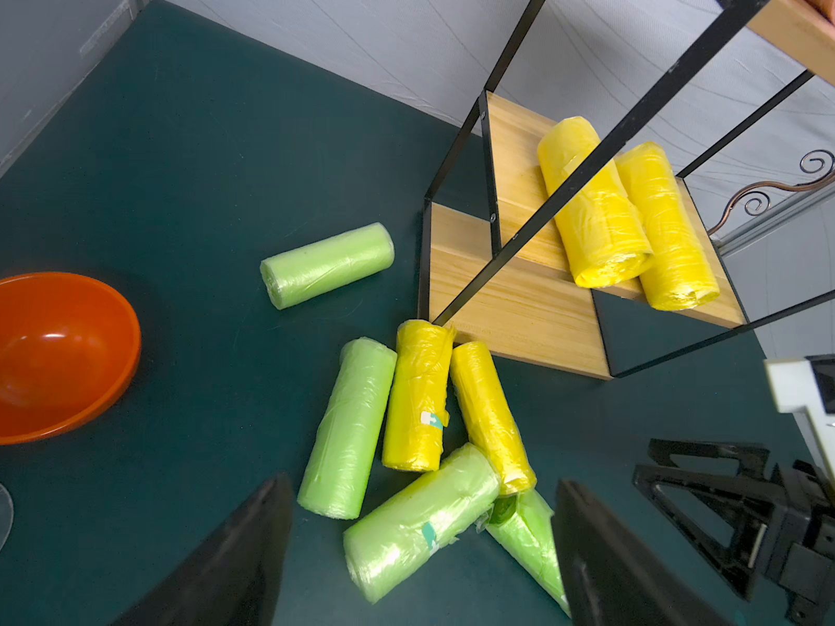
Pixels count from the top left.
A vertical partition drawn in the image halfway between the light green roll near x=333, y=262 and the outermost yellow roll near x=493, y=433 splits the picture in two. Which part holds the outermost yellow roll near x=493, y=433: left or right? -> right
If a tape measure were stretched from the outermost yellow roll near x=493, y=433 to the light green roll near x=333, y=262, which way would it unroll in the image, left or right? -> left
